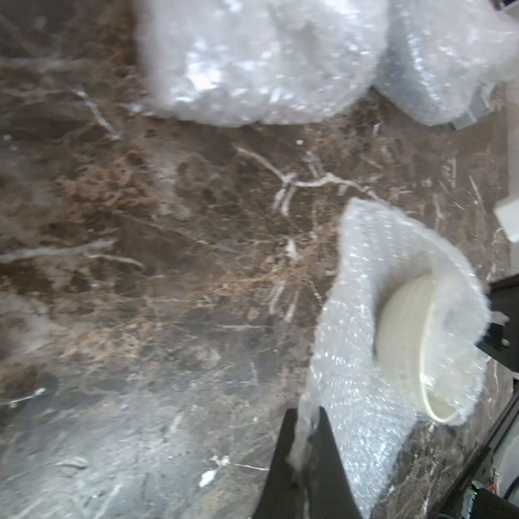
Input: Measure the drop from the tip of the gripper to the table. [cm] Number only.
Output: 10.2
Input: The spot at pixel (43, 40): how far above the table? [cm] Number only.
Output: 0.0
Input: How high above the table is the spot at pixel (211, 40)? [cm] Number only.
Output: 7.5
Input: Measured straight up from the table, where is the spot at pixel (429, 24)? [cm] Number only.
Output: 6.8
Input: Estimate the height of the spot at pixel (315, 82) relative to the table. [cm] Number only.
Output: 6.5
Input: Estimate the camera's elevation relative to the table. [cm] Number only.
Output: 17.4
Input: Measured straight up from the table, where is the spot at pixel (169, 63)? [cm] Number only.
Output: 6.6
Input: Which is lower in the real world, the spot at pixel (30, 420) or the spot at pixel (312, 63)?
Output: spot at pixel (30, 420)
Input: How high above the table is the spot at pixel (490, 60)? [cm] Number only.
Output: 8.8
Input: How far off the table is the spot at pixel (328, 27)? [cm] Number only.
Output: 6.8
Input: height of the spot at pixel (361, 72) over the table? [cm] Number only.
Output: 6.6
